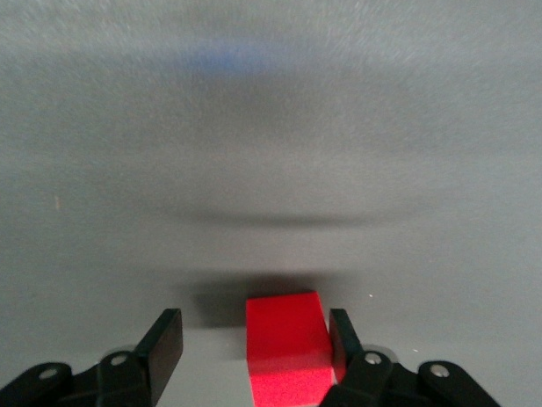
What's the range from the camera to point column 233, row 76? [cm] About 12.2 centimeters.
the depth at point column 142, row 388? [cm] About 9.0 centimeters.
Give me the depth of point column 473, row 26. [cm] About 12.1 centimeters.
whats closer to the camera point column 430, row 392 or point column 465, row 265 Point column 430, row 392.
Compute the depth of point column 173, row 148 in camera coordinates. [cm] About 13.2 centimeters.
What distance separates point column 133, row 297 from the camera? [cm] About 16.0 centimeters.
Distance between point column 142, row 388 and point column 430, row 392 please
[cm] About 8.0 centimeters.
